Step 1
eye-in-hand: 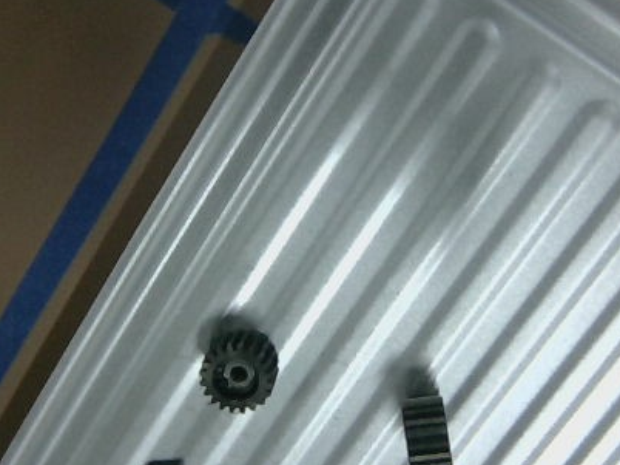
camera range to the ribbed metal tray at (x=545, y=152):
19.0 cm
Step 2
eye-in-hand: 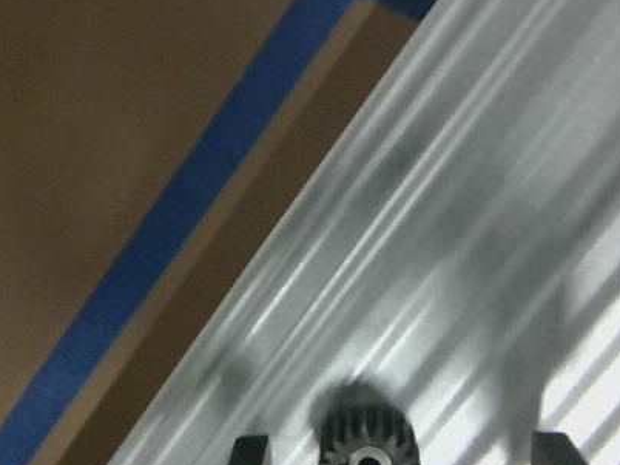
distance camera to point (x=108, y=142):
14.8 cm
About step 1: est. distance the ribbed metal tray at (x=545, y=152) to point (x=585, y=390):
7.1 cm
